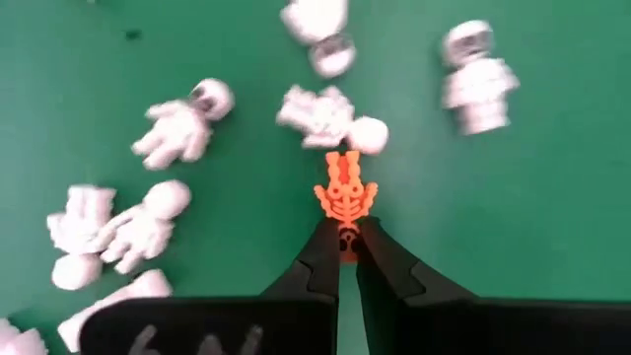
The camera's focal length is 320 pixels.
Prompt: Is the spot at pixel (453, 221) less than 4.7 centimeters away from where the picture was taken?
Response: Nope

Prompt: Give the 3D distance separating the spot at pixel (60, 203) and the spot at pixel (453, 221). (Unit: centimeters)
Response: About 14 centimeters

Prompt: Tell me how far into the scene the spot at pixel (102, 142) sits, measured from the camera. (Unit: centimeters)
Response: About 11 centimeters

